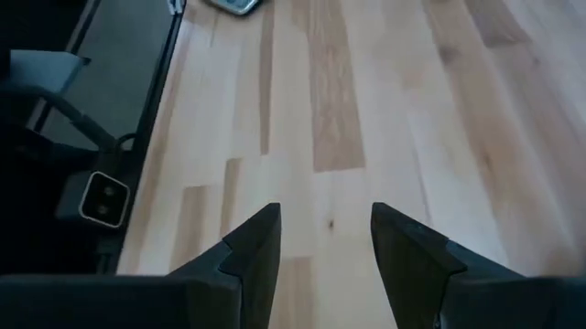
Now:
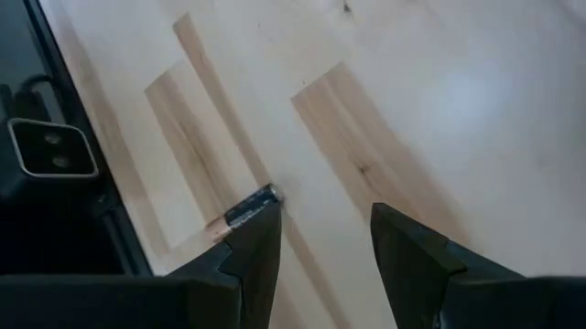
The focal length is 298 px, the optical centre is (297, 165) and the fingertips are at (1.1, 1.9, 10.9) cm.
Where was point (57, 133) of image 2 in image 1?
[113, 189]
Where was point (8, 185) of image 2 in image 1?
[65, 212]
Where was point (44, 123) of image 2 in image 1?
[111, 179]
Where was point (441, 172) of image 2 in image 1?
out of view
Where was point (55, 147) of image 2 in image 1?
[106, 198]
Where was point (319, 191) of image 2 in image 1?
out of view
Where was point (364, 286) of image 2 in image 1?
out of view
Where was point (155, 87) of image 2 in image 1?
[192, 189]
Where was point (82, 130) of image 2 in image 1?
[130, 189]
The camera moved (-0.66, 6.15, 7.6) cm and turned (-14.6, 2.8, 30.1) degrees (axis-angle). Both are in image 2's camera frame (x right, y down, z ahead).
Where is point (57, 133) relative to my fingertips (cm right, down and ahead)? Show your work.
Match in image 1: (113, 189)
Lens distortion: small
Without the rotation = (113, 189) rotated by (14.6, -2.8, -30.1) degrees = (116, 209)
Disparity in y = 209 − 133 = 76 px
Pixels from centre = 209 − 165 = 44 px
Depth = (focal length × move down − pixels from centre × move ahead) ÷ disparity = (298 × 6.15 − 44 × 7.6) ÷ 76 = (1832.7 − 334.4) ÷ 76 = 1498.3 ÷ 76 = 19.7 cm
Right of the camera ≈ -16.1 cm
Down from the camera ≈ -2.1 cm
From the fingertips = (right, down, depth) − fingertips = (-16.1, -2.1, 19.7) − (1.1, 1.9, 10.9) = (-17.2, -4.0, 8.8) cm
Between the fingers? no
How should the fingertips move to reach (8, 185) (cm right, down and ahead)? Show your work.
Match in image 1: (65, 212)
Lens distortion: small
Without the rotation = (65, 212) rotated by (14.6, -2.8, -30.1) degrees = (91, 251)
Disparity in x = 91 − 8 = 83 px
Pixels from centre = 91 − 297 = -206 px
Depth = (focal length × move right − pixels from centre × move ahead) ÷ disparity = (298 × (-0.66) − (-206) × 7.6) ÷ 83 = (-196.68 − (-1565.6)) ÷ 83 = 1368.92 ÷ 83 = 16.5 cm
Right of the camera ≈ -16.2 cm
Down from the camera ≈ 1.1 cm
From the fingertips = (right, down, depth) − fingertips = (-16.2, 1.1, 16.5) − (1.1, 1.9, 10.9) = (-17.3, -0.8, 5.6) cm
Between the fingers? no
